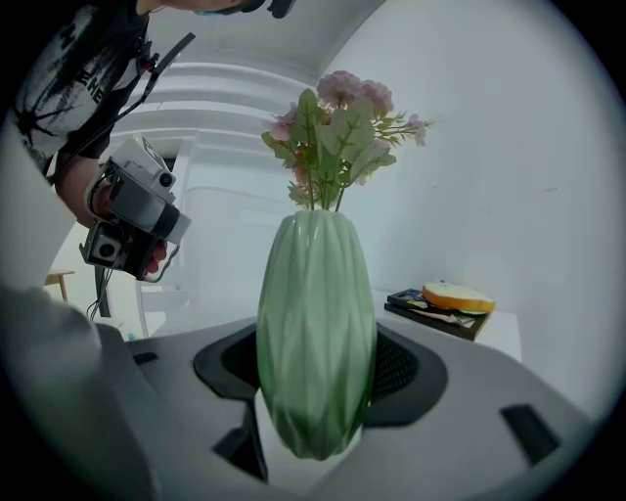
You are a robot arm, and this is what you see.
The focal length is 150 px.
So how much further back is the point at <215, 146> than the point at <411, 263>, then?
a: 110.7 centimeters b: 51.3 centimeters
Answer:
b: 51.3 centimeters
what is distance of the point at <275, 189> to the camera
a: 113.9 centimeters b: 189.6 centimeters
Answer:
a: 113.9 centimeters
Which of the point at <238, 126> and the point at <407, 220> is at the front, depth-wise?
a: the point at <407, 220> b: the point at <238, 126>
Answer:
a: the point at <407, 220>
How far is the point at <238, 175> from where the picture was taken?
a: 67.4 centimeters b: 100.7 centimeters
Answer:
b: 100.7 centimeters
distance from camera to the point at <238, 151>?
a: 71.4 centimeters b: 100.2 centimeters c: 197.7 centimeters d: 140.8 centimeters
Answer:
b: 100.2 centimeters
